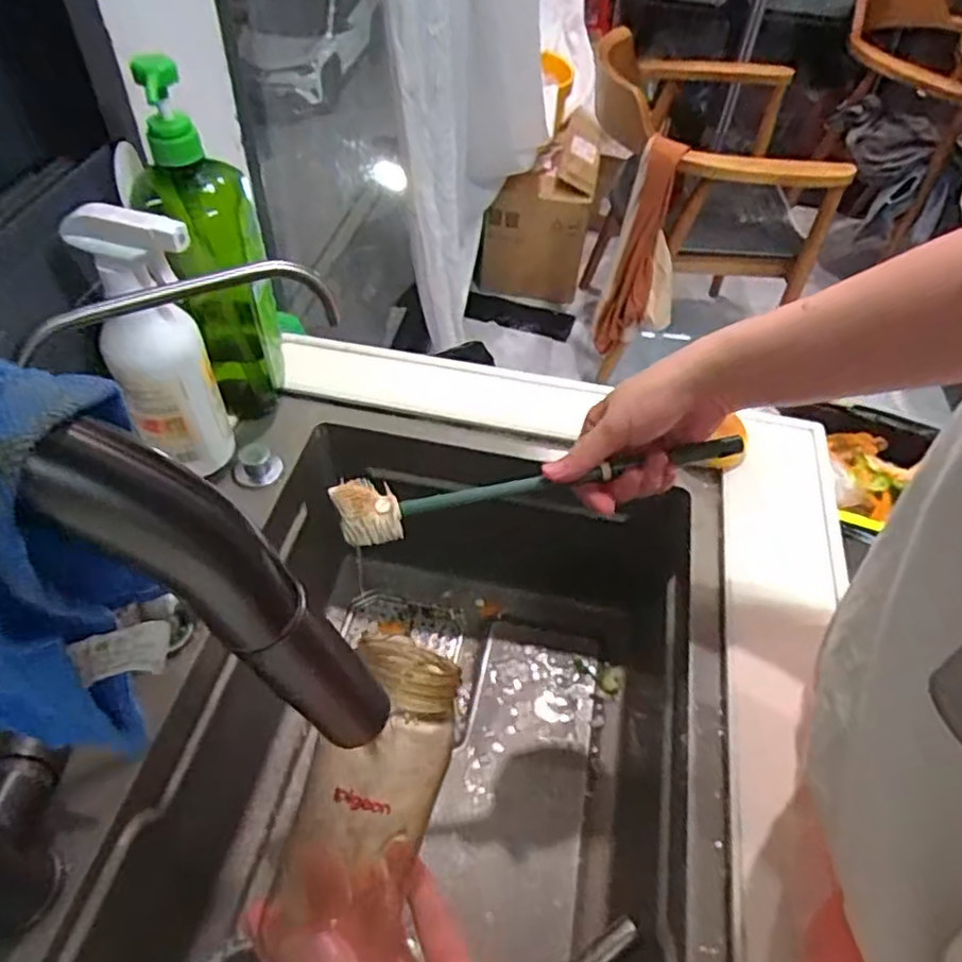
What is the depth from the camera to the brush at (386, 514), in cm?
49.2
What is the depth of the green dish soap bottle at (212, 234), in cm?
57.6
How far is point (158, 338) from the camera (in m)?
0.496
